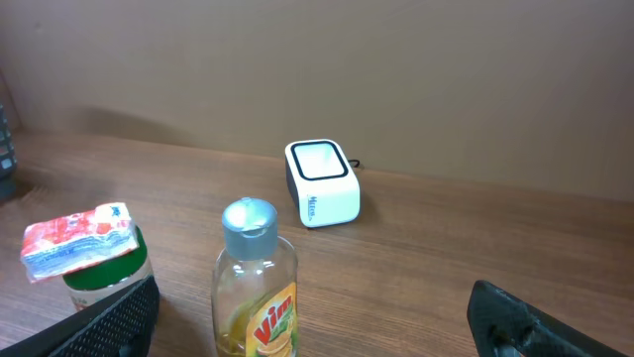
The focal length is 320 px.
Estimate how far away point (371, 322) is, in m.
0.310
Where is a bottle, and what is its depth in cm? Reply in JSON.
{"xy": [256, 293], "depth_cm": 18.6}
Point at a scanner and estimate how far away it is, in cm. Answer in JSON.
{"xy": [321, 183], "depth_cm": 44.2}
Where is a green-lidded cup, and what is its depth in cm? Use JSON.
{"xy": [99, 278], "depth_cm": 25.9}
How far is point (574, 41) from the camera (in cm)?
45.8
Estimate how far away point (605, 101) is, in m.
0.480
